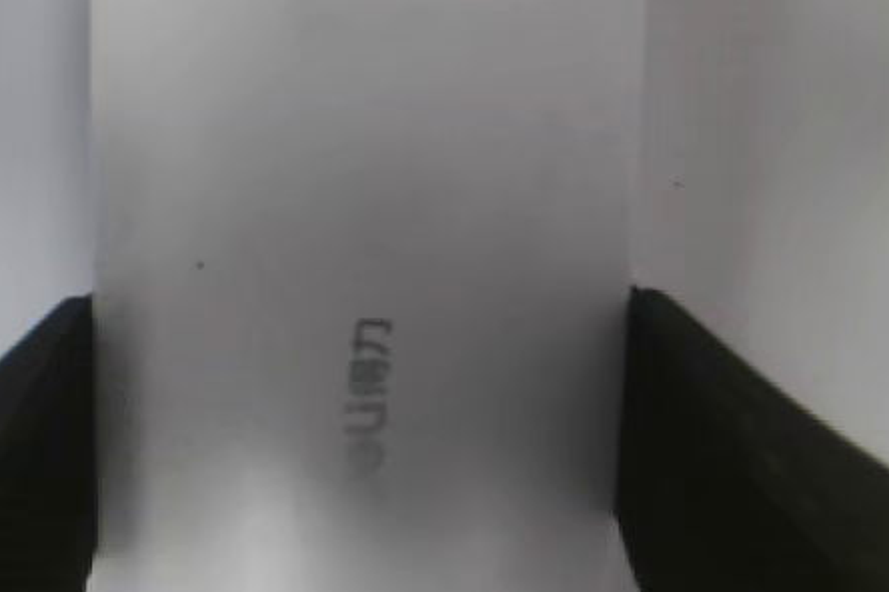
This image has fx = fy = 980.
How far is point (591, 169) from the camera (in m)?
0.107
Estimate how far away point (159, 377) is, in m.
0.104
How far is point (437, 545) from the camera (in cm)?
10.7
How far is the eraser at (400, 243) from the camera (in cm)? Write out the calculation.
Actual span ≈ 5.7 cm
Opposite edges: (97, 239), (628, 246)
Span in the image = √((628 − 97)² + (246 − 239)²) = 531 px
Depth = focal length × actual span / span in the image = 980 × 5.7 / 531 = 10.5 cm
